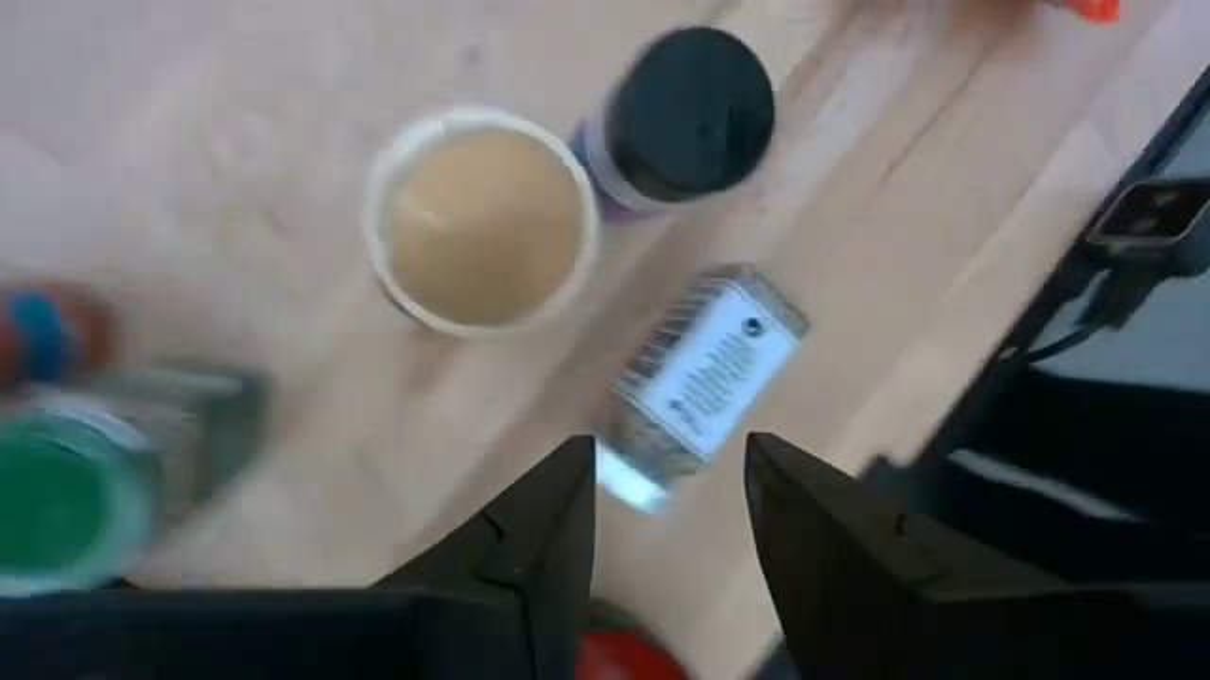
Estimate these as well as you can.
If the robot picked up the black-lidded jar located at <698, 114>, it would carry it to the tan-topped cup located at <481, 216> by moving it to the left in the frame.
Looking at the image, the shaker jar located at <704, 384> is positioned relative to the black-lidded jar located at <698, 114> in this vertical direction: down.
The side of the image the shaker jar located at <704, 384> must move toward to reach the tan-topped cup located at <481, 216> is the left.
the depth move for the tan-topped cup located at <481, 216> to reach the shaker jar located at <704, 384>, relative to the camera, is farther
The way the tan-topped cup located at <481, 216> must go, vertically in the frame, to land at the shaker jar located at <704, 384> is down.
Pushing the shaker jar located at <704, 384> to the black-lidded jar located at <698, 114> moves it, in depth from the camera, closer
